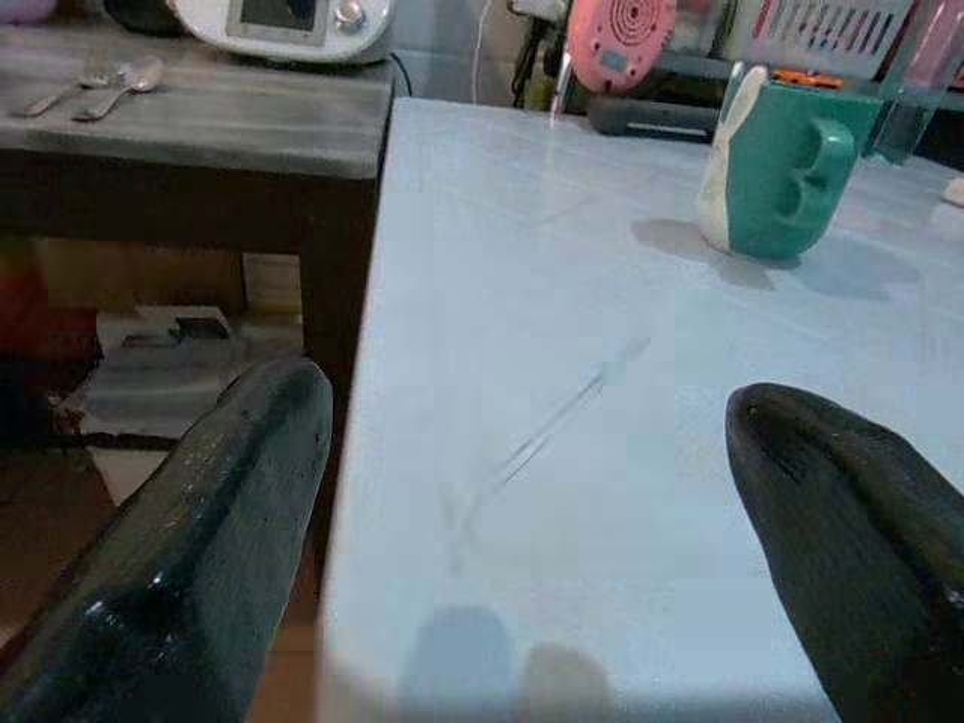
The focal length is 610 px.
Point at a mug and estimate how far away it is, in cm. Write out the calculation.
Location: (776, 169)
Edges: (717, 133), (840, 193)
Size in the image = sqrt((840 - 717)^2 + (193 - 133)^2) = 137 px
True size ≈ 7.8 cm
Distance = focal length * true size / size in the image = 610 * 7.8 / 137 = 34.7 cm
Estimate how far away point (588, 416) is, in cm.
21.2
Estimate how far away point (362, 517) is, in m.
0.162
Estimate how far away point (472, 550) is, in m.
0.156
